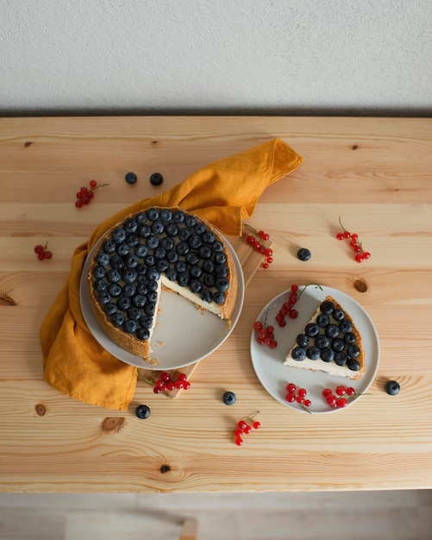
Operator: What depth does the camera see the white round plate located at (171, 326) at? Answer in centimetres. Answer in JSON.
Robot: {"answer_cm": 101.8}
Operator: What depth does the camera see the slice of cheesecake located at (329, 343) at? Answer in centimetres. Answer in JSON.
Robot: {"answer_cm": 101.0}
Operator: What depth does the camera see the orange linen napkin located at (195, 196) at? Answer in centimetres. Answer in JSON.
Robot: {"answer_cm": 106.8}
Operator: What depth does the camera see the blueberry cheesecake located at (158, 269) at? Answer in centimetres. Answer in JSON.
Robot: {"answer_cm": 99.1}
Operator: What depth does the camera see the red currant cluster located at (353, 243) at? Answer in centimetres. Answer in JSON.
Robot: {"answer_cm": 108.4}
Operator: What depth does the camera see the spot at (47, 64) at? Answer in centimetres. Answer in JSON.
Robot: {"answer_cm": 107.7}
